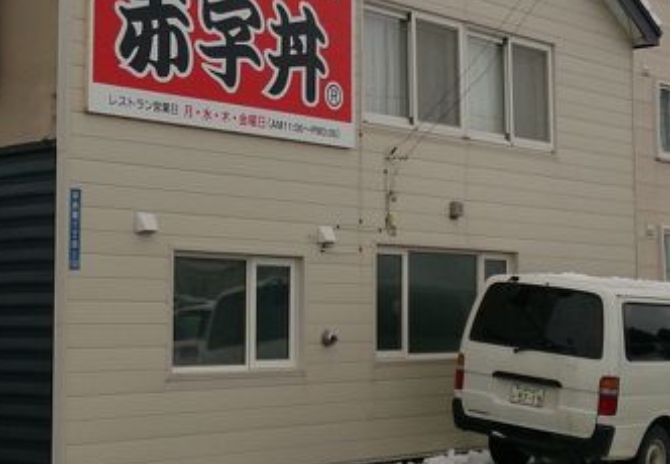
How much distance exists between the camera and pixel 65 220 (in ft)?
33.6

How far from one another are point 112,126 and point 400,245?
13.9ft

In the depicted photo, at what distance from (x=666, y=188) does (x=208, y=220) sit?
10951 millimetres

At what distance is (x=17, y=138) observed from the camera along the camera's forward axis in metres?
10.7

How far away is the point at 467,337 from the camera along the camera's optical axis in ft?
40.8

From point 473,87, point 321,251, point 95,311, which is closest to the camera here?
point 95,311

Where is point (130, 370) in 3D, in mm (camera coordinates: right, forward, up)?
(-1821, 10705, -1229)

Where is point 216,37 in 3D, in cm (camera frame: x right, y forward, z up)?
(-114, 1157, 188)

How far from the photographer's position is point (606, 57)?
17.2 metres

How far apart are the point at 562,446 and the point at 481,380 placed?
1.07 metres

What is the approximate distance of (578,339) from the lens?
11.6m

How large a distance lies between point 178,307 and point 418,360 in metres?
3.56

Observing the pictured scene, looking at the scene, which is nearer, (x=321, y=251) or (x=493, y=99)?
(x=321, y=251)

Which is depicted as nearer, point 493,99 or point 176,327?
point 176,327

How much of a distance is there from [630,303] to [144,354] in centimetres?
470

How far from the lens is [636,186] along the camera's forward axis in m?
18.9

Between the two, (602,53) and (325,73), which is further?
(602,53)

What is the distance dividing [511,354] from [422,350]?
7.27ft

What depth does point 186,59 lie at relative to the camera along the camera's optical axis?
1130 centimetres

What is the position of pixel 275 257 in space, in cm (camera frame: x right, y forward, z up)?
(-61, 1226, -26)

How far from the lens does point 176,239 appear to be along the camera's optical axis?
11.2m

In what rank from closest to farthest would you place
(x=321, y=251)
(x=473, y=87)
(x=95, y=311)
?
1. (x=95, y=311)
2. (x=321, y=251)
3. (x=473, y=87)

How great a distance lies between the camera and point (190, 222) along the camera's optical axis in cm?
1132
